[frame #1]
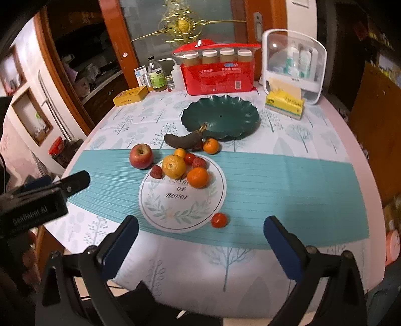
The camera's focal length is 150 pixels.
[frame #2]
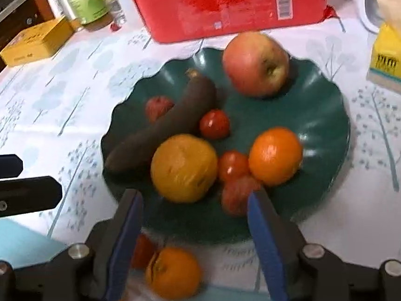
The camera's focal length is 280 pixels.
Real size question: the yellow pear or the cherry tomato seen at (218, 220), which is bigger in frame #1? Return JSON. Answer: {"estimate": "yellow pear"}
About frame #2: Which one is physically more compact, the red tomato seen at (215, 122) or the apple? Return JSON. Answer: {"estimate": "red tomato"}
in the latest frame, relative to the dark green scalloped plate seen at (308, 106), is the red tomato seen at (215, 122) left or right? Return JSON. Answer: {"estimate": "left"}
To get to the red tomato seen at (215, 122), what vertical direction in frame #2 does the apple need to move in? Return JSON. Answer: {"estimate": "down"}
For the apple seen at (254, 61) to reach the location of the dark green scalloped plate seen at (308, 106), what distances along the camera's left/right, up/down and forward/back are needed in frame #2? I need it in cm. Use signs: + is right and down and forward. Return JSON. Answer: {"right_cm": 5.9, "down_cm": 4.1, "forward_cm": 0.9}
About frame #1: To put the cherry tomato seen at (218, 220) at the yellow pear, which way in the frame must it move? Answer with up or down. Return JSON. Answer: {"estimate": "up"}
